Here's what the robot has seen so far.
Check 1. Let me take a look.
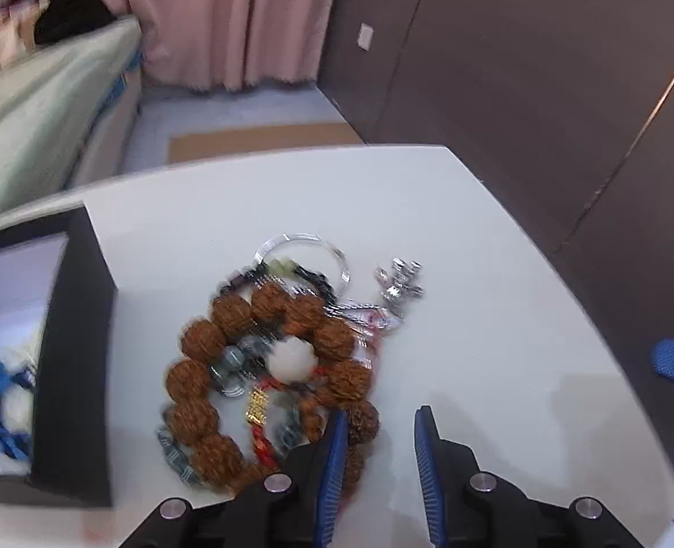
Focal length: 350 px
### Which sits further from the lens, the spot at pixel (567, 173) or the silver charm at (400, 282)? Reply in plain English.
Given the silver charm at (400, 282) and the spot at pixel (567, 173), the farther one from the lens is the spot at pixel (567, 173).

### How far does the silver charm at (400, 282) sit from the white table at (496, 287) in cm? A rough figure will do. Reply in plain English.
The segment joining the white table at (496, 287) and the silver charm at (400, 282) has a length of 6 cm.

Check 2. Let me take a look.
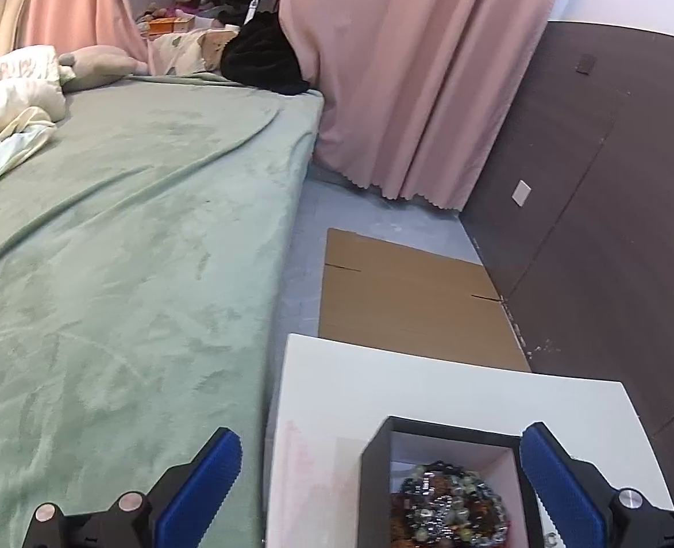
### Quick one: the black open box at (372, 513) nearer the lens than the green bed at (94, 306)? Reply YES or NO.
YES.

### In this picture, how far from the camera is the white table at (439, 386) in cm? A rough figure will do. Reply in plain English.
As far as I can tell, the white table at (439, 386) is 30 cm from the camera.

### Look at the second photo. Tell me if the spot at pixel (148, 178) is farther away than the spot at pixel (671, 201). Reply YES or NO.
NO.

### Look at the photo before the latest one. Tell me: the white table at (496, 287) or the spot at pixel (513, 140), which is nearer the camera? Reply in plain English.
Of the white table at (496, 287) and the spot at pixel (513, 140), the camera is closer to the white table at (496, 287).

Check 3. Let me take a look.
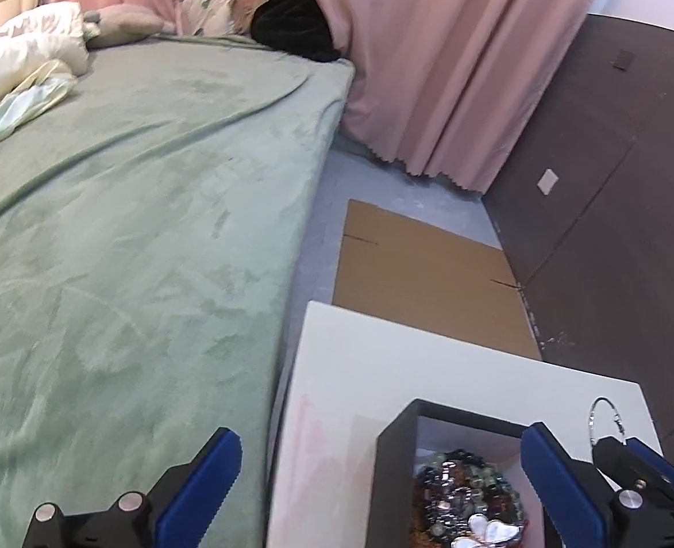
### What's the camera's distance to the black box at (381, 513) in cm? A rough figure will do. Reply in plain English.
Looking through the camera, the black box at (381, 513) is about 16 cm away.

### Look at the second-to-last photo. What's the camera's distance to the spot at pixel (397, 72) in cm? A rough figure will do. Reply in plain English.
The spot at pixel (397, 72) has a depth from the camera of 130 cm.

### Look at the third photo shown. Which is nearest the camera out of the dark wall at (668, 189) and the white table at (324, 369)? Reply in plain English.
In the depth comparison of the dark wall at (668, 189) and the white table at (324, 369), the closer one is the white table.

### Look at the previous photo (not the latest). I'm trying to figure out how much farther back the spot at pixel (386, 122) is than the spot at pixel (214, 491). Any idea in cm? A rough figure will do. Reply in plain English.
The camera's distance to the spot at pixel (386, 122) is greater than its distance to the spot at pixel (214, 491) by 136 cm.

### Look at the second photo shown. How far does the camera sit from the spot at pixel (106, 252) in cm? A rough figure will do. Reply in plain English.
The scene depth at the spot at pixel (106, 252) is 34 cm.

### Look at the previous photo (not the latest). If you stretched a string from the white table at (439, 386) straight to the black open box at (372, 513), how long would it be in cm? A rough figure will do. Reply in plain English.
The white table at (439, 386) and the black open box at (372, 513) are 16 cm apart.

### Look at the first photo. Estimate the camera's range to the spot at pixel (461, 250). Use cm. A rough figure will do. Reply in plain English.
The spot at pixel (461, 250) is at a depth of 22 cm.

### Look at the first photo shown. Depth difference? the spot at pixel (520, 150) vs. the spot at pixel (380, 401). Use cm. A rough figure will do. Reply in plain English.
Measured from the camera, the spot at pixel (520, 150) sits behind the spot at pixel (380, 401) by 46 cm.

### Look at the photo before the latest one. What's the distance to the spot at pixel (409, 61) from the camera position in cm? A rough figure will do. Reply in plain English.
The photo places the spot at pixel (409, 61) at a depth of 127 cm.

